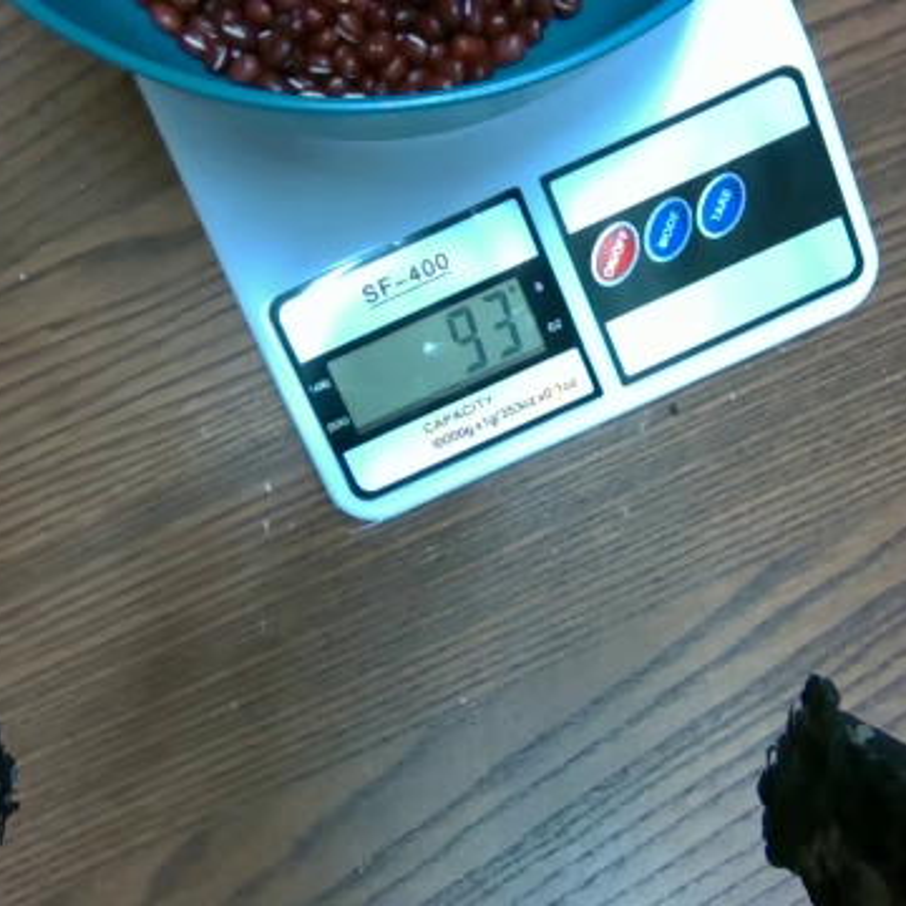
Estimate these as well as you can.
Input: how far to the scale at (499, 275) from gripper tips in each direction
(in cm) Return JSON. Positive means right and up and forward.
Output: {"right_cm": 2.4, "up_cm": 2.3, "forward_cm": 13.0}
